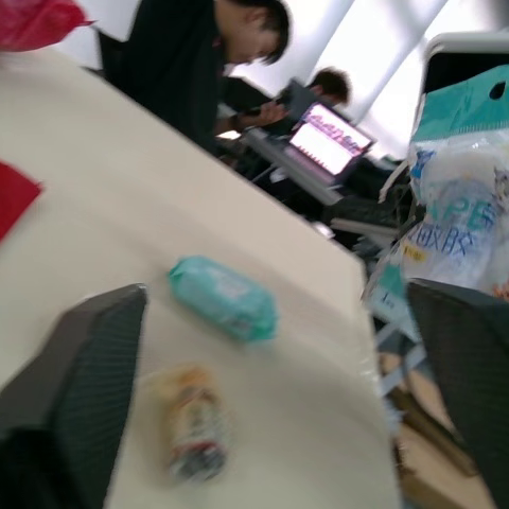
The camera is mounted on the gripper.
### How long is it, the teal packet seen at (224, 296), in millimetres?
I'd guess 88mm.

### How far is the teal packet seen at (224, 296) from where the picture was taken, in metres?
The teal packet seen at (224, 296) sits about 0.300m away.

